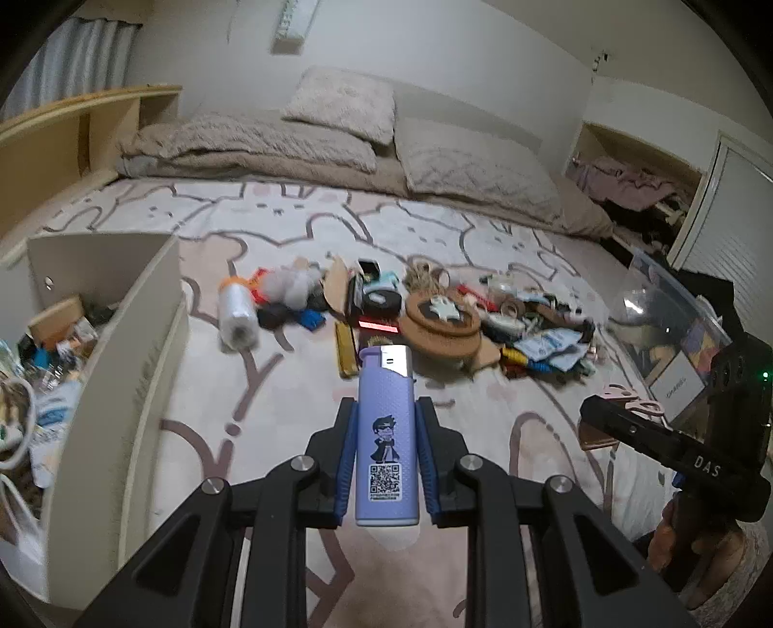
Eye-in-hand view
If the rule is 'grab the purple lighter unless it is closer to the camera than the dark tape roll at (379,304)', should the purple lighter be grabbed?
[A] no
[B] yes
[A]
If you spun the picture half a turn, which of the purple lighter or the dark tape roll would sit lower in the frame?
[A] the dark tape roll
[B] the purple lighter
[A]
